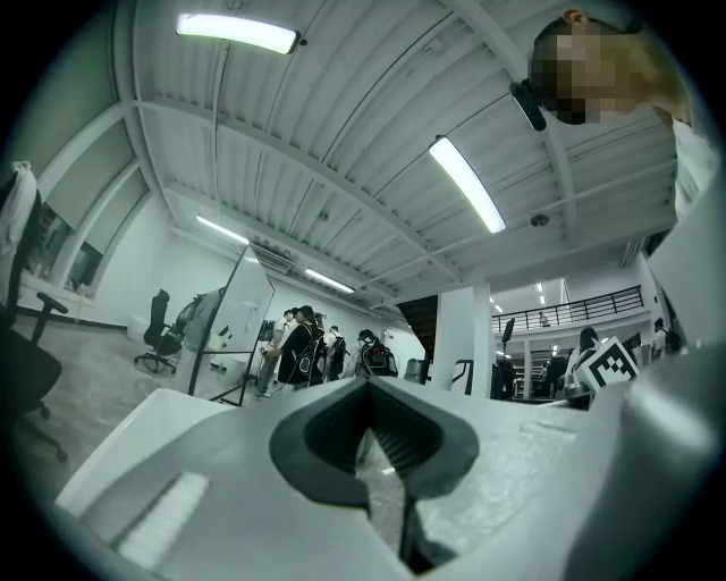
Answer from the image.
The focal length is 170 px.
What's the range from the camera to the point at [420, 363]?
The range from the camera to the point at [420, 363] is 13.0 ft.
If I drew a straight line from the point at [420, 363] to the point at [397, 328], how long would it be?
Taking depth into account, the point at [420, 363] and the point at [397, 328] are 4.4 ft apart.
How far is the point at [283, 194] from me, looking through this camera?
The image puts the point at [283, 194] at a depth of 6.8 ft.
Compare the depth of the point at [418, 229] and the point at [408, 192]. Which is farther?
For the point at [418, 229] versus the point at [408, 192], the deeper object is the point at [418, 229].
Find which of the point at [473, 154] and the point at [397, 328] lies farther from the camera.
Of the point at [473, 154] and the point at [397, 328], the more remote from the camera is the point at [397, 328].
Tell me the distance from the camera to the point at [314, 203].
The range from the camera to the point at [314, 203] is 7.0 ft.
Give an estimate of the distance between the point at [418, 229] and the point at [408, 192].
The distance of the point at [418, 229] from the point at [408, 192] is about 2.0 ft.
